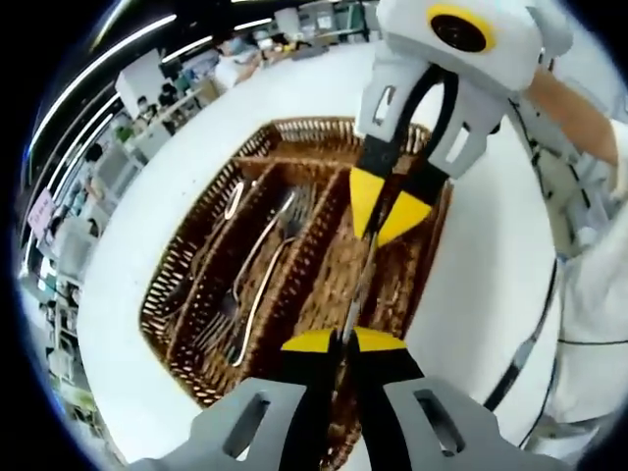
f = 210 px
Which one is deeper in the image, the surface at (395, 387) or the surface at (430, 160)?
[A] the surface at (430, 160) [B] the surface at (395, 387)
A
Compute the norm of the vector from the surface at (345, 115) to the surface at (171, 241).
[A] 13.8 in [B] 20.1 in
A
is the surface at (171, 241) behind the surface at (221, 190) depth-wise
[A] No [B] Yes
A
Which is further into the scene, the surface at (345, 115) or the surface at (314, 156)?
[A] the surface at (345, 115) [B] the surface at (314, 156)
A
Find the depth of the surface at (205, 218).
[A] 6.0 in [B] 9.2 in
B
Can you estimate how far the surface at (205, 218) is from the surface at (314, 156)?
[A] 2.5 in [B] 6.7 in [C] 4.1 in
B
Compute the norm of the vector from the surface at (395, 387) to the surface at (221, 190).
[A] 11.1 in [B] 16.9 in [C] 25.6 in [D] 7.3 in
A
